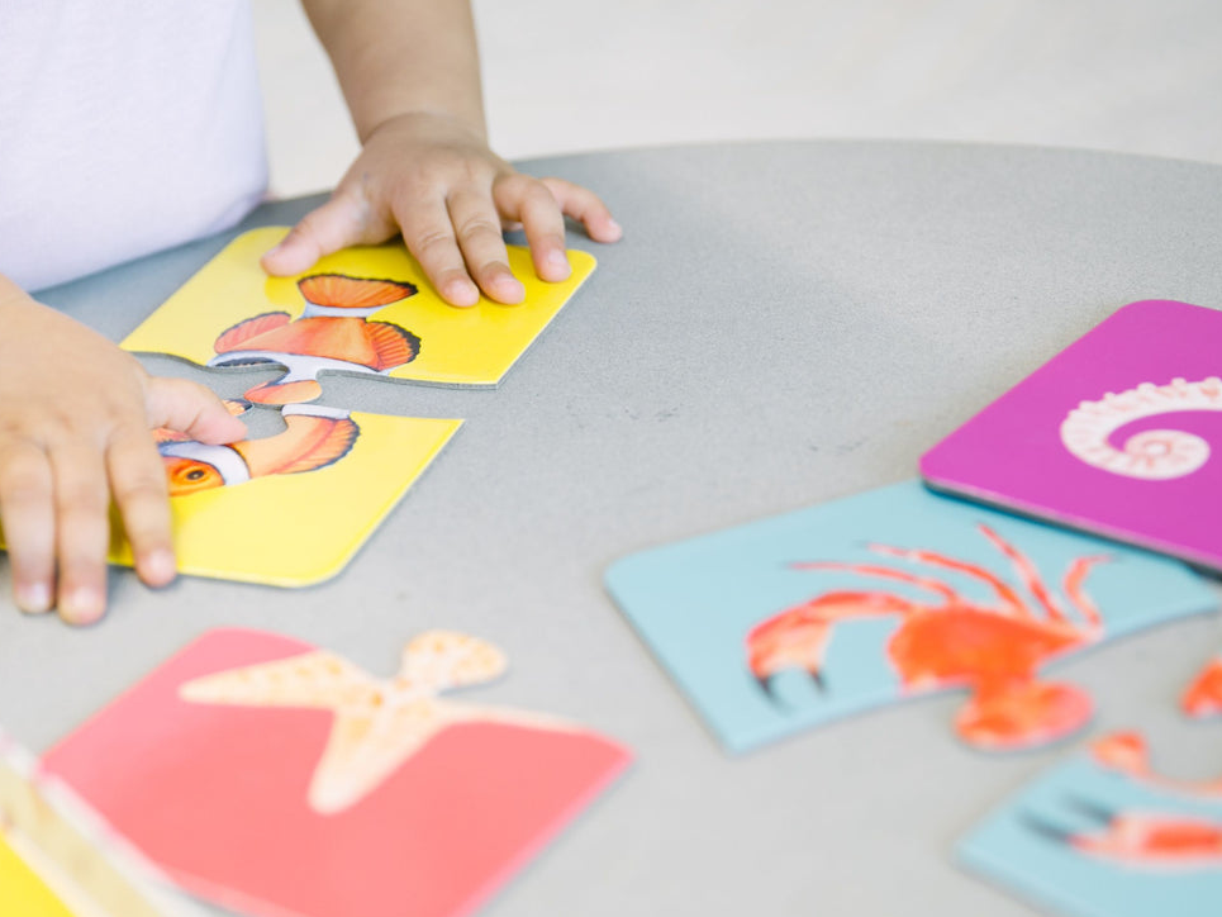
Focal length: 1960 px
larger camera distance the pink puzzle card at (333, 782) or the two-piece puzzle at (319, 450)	the two-piece puzzle
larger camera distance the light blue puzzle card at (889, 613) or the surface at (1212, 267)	the surface at (1212, 267)
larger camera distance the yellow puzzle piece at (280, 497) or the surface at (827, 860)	the yellow puzzle piece at (280, 497)
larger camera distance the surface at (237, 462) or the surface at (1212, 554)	the surface at (237, 462)
